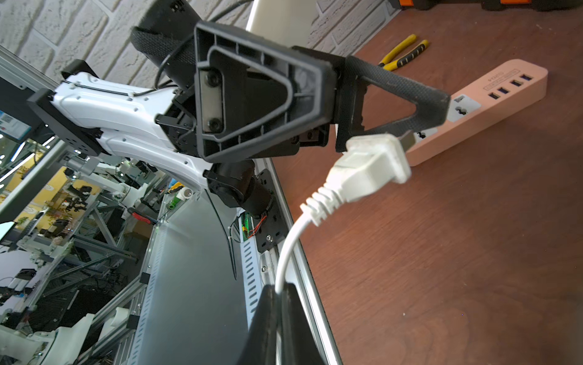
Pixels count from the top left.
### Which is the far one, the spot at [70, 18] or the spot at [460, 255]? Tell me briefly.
The spot at [70, 18], by depth.

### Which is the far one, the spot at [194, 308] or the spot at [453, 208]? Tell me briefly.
The spot at [194, 308], by depth.

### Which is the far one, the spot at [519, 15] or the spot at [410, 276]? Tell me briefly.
The spot at [519, 15], by depth.

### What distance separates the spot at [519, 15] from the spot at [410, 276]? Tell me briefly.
Approximately 15.1 in.

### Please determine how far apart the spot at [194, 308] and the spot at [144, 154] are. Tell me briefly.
roughly 12.6 in

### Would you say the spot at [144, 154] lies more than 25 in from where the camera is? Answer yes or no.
No.

